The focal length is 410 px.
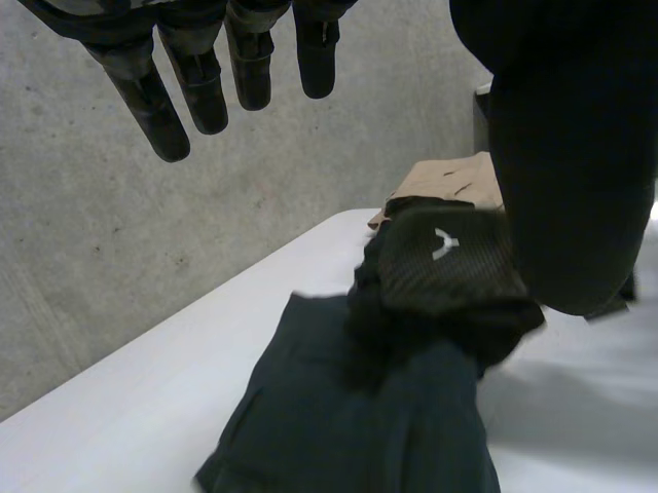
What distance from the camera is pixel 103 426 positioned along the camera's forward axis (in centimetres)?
43.5

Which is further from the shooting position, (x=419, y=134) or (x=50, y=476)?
(x=419, y=134)

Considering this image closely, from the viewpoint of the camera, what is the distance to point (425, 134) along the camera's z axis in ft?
4.386

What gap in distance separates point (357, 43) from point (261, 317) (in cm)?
81.0

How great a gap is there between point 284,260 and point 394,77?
0.719 meters

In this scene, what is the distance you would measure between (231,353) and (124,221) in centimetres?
28.8

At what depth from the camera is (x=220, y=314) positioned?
0.628 m

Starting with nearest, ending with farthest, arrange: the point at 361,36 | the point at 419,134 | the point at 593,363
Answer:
the point at 593,363
the point at 361,36
the point at 419,134

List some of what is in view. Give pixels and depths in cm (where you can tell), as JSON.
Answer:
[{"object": "beige garment", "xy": [452, 184], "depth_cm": 58.4}, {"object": "cloth", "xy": [339, 432]}]

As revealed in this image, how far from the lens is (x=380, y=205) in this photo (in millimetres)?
1148

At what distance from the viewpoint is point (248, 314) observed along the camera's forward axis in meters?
0.598

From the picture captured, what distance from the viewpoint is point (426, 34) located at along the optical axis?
132.0cm

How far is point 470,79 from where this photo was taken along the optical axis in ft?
5.250

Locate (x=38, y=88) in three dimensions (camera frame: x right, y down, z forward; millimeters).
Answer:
(-389, -215, 533)

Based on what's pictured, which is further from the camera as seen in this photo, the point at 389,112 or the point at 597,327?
the point at 389,112

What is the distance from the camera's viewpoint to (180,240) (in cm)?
69.3

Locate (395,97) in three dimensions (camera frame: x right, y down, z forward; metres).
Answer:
(0.193, -0.454, 1.192)

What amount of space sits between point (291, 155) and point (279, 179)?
0.065 m
